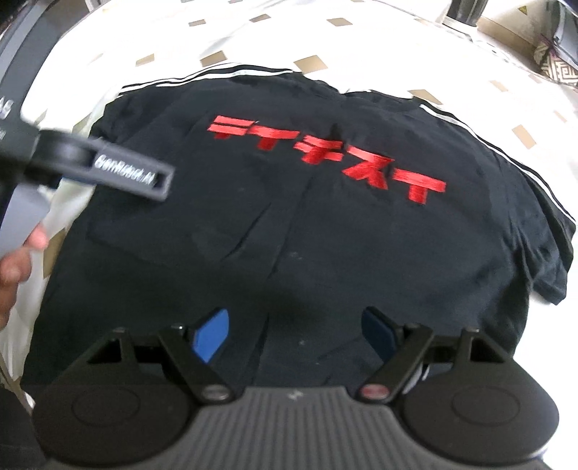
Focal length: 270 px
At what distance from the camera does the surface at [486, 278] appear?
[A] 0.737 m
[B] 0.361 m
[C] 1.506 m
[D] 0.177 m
[D] 0.177 m
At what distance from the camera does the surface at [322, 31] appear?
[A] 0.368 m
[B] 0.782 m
[A] 0.368 m
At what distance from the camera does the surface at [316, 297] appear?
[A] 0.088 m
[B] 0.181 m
[B] 0.181 m
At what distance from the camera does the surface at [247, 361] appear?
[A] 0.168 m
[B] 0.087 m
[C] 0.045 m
[A] 0.168 m
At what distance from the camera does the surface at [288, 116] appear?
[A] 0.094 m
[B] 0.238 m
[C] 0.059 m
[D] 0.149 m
[B] 0.238 m
